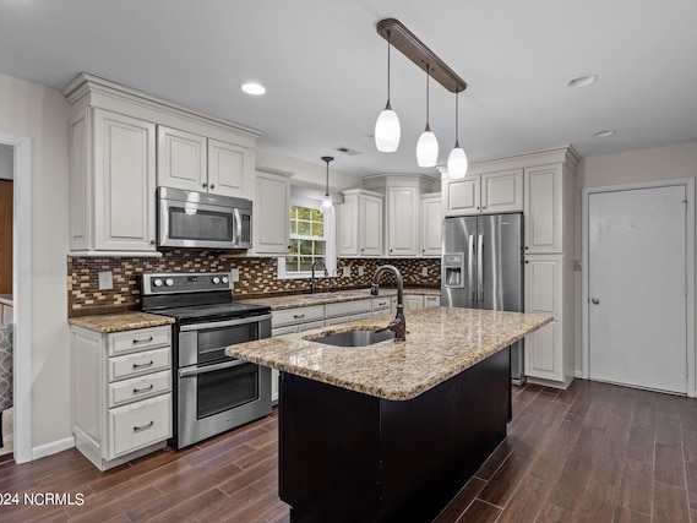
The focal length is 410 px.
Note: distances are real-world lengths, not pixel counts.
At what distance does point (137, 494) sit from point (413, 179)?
4239 mm

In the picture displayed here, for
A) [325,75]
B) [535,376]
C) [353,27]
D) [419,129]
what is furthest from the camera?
[535,376]

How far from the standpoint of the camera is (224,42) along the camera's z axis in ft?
7.10

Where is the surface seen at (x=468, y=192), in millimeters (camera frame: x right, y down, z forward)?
(1333, -760, 4449)

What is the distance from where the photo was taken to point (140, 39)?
2.15 meters

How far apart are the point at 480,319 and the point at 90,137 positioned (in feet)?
9.05

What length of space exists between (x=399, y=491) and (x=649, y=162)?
406 centimetres

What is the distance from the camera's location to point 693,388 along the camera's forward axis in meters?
3.69

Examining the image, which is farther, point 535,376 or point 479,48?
point 535,376

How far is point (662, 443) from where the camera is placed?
2741 mm

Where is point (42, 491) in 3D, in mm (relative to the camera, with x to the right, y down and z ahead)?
(-1687, 1272, 2324)

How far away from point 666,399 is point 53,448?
16.3 feet

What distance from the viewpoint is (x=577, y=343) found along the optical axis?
4330 mm

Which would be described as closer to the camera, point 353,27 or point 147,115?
point 353,27

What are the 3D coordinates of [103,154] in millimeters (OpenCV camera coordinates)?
(-1568, -684, 2684)

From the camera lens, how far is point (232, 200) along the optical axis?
132 inches

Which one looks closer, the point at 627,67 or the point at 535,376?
the point at 627,67

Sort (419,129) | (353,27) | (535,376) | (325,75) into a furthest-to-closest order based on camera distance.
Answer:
(535,376) > (419,129) > (325,75) > (353,27)

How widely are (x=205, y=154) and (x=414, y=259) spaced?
3.14 meters

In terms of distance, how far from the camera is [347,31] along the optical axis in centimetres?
202

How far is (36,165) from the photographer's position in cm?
274

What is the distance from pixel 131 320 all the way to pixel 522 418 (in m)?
2.99

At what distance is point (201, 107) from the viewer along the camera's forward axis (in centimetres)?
305
